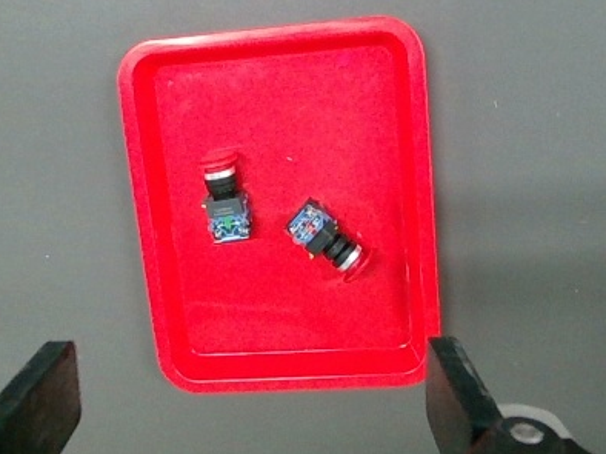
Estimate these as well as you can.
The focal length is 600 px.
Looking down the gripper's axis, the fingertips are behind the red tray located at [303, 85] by 38 cm.
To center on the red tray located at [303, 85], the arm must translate right.
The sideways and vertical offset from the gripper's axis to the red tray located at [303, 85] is 2 cm to the right and 9 cm up.
